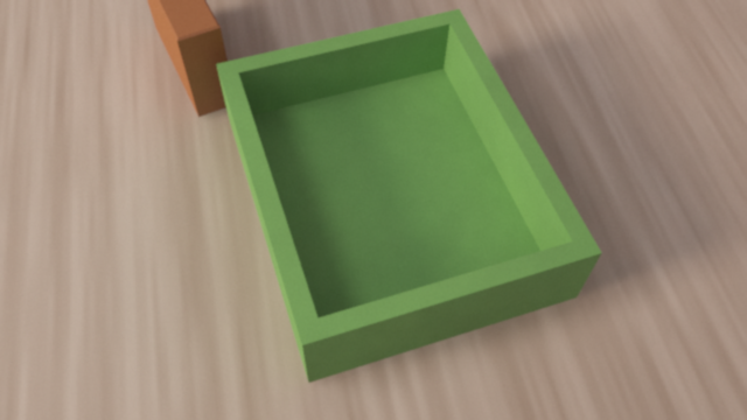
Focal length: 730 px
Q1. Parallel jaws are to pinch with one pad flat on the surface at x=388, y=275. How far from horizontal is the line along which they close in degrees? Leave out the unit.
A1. 90

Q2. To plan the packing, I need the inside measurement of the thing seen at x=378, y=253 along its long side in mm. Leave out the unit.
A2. 106

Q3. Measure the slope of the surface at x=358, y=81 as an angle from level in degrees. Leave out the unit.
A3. 90

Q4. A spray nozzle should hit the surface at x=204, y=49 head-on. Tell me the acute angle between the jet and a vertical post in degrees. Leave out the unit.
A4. 90

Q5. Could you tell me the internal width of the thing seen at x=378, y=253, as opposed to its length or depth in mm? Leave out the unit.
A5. 86

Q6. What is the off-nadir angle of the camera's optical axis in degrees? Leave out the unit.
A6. 33

